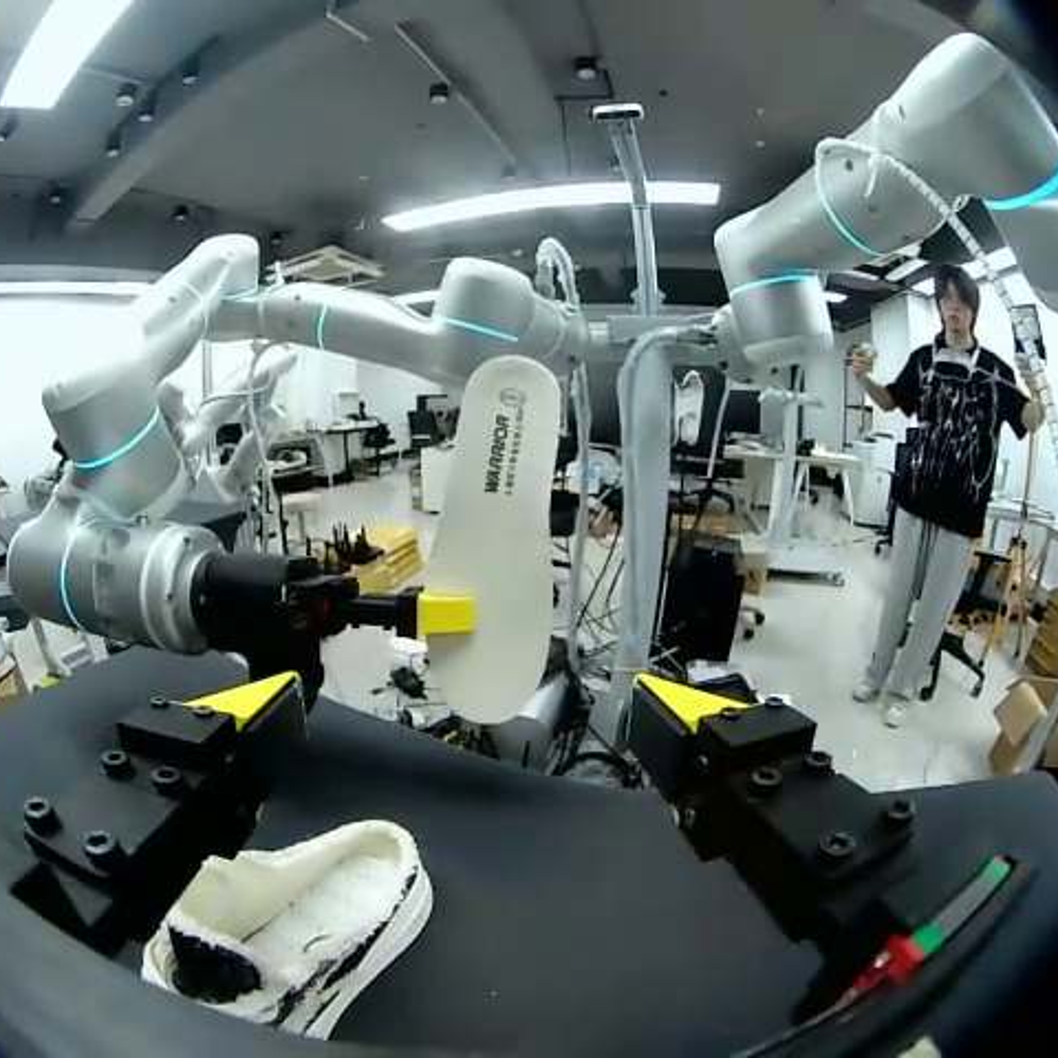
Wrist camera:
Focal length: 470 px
Width across the white insole, please. Use m. Tell me briefly. 0.074 m wide.
Tell me how far it is between the black tabletop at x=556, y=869 and the white insole at x=499, y=497. Use m. Tell me briefly. Roughly 0.264 m in a straight line.
Check the length of the white insole. Use m. Tell me briefly. It comes to about 0.246 m.
How far off is the white insole from whoever took this picture, in m? Tell me briefly. The depth is 0.300 m.
